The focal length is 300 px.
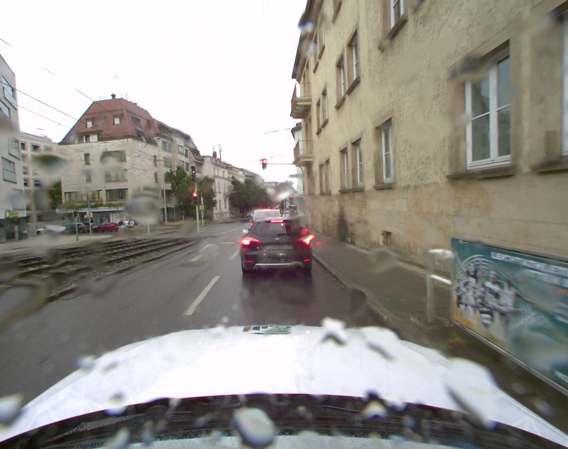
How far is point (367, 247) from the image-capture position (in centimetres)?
1066

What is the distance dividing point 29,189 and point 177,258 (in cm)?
7775

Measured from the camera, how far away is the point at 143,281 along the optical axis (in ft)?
22.5

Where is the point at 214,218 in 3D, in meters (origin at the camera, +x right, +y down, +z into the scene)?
(-17.71, -1.46, 73.40)

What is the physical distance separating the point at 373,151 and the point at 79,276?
9249mm

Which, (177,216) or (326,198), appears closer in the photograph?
(326,198)

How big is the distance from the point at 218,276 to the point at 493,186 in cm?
577

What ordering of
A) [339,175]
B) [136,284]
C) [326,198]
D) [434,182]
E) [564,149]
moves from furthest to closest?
[326,198] > [339,175] > [136,284] > [434,182] > [564,149]

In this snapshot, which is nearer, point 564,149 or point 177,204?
point 564,149

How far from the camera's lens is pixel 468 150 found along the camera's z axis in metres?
5.57

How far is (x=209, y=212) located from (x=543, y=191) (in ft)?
240

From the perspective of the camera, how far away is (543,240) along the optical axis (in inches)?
158

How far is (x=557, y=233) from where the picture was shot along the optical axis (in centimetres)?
383

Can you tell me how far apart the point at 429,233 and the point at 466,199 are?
4.51 feet

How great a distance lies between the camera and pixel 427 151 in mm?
6447

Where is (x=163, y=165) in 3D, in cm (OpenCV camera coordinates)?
(-2347, -1126, 5567)

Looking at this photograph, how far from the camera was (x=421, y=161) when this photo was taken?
6.72 metres

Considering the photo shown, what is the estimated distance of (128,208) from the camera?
46.8 meters

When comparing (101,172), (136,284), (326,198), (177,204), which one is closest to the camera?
(136,284)

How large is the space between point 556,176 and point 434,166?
2.59 m

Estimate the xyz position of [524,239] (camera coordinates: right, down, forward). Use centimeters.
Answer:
(325, 19, 430)

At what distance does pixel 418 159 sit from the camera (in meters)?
6.85

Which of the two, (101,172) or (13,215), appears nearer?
(13,215)
